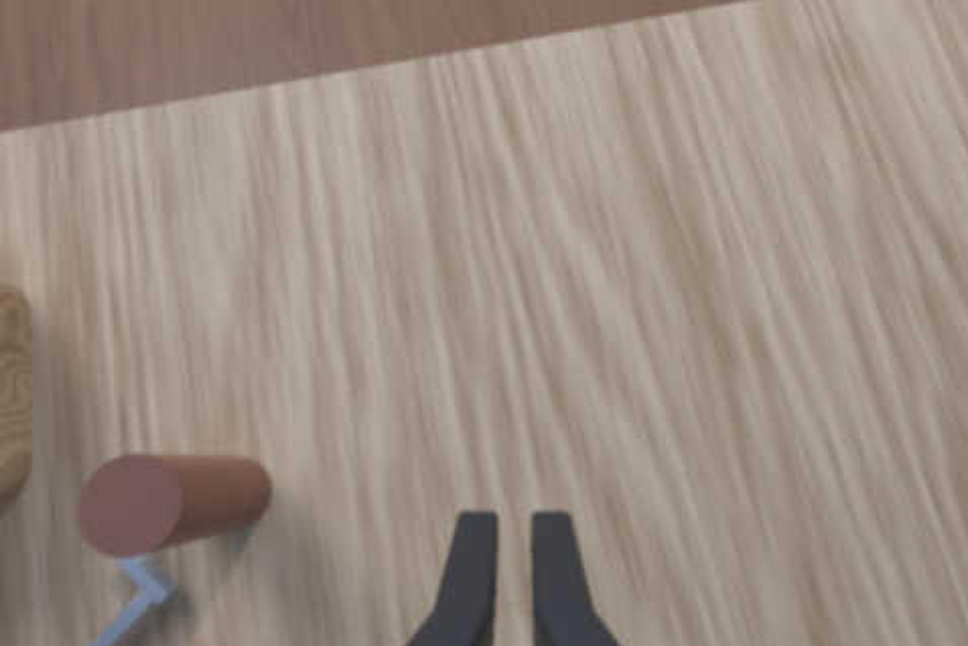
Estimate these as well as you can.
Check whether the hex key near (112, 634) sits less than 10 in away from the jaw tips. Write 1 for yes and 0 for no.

1

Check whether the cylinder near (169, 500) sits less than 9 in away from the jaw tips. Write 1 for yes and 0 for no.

1

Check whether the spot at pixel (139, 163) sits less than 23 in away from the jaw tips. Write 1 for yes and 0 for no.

1

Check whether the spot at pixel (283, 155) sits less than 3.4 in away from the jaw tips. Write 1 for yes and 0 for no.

0

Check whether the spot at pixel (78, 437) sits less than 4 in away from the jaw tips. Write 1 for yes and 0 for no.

0

